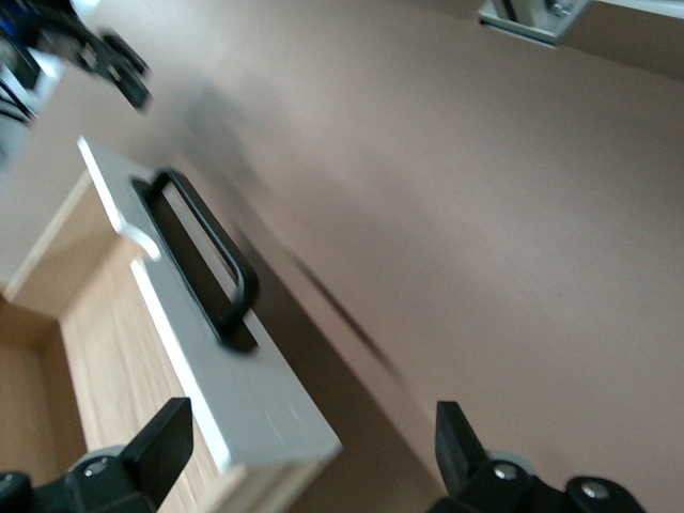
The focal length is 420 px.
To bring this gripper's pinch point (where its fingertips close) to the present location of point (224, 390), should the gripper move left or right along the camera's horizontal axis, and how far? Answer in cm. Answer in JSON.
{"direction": "left", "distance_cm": 5.4}

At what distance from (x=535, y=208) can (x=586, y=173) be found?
3.9 cm

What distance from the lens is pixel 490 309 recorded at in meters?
0.296

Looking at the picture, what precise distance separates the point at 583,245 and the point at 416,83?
0.705 ft

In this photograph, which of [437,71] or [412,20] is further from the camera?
[412,20]

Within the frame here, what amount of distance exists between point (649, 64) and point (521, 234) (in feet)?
0.452

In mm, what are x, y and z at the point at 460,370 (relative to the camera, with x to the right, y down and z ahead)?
(83, 81, 298)

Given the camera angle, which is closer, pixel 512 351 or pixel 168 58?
pixel 512 351

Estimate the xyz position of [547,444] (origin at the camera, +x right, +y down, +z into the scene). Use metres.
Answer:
(0.126, 0.116, 0.255)

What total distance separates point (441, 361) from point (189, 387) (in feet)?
0.588

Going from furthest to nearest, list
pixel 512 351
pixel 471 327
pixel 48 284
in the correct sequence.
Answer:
pixel 48 284 > pixel 471 327 > pixel 512 351

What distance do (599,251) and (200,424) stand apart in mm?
258

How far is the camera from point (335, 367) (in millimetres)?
362

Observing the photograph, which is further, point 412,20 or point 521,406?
point 412,20

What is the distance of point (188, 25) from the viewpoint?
72.3 cm

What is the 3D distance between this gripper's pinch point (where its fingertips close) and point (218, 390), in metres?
0.080

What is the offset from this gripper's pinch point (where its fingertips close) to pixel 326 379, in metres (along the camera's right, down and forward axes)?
(-0.005, 0.047, 0.200)

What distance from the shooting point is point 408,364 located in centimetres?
32.3

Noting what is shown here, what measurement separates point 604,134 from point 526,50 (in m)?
0.101

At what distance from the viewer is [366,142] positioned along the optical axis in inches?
16.01

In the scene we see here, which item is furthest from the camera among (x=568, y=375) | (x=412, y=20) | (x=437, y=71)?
(x=412, y=20)

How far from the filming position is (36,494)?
0.334ft

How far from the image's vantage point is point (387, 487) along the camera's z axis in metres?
0.309

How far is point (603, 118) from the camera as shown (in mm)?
282

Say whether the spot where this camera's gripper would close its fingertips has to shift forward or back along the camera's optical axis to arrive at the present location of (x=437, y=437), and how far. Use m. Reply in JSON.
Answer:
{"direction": "back", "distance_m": 0.019}

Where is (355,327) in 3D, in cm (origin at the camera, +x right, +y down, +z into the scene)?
(0.9, 6.0, 36.1)

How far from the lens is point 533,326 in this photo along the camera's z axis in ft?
0.905
